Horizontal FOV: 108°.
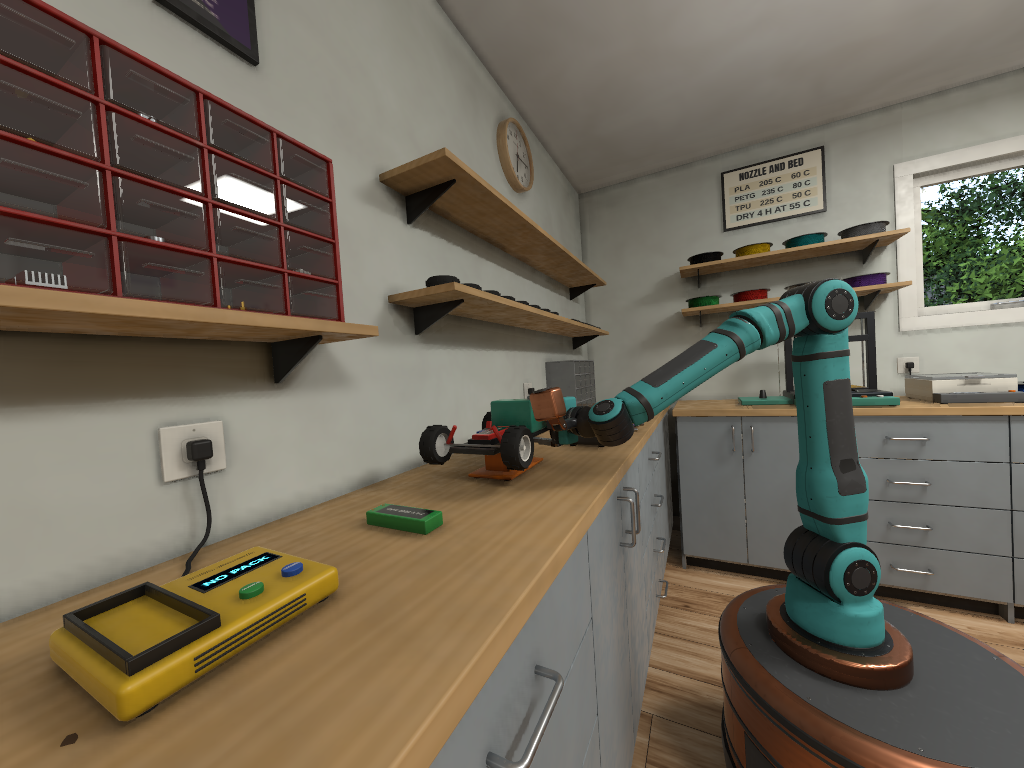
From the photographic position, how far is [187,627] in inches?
13.49

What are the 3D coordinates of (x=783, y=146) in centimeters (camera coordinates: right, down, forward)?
(157.1, -137.4, 214.5)

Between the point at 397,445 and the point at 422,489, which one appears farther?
the point at 397,445

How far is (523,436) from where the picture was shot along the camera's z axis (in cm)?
76.9

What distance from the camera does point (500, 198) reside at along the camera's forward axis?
3.693 ft

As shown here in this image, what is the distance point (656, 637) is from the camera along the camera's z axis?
153.6cm

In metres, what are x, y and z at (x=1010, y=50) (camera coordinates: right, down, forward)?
(2.180, -1.459, 1.621)

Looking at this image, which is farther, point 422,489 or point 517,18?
point 517,18

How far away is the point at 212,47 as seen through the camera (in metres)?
0.652

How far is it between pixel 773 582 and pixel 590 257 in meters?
2.211

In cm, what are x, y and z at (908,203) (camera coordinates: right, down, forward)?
(204.9, -93.3, 191.5)

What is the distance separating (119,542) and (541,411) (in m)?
0.688

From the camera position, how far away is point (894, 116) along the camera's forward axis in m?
1.929

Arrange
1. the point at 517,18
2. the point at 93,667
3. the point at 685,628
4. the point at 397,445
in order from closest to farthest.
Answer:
the point at 93,667 → the point at 397,445 → the point at 517,18 → the point at 685,628

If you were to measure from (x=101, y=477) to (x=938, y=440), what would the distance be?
8.389ft

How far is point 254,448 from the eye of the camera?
684mm

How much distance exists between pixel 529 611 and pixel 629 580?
75.0 cm

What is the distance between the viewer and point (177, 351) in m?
0.589

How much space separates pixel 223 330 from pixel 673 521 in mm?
2683

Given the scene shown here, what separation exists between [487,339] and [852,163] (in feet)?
7.445

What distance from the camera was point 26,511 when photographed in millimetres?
452

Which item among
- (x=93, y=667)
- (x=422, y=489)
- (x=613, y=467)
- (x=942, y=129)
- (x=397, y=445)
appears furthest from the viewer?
(x=942, y=129)

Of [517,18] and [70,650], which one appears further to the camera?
[517,18]
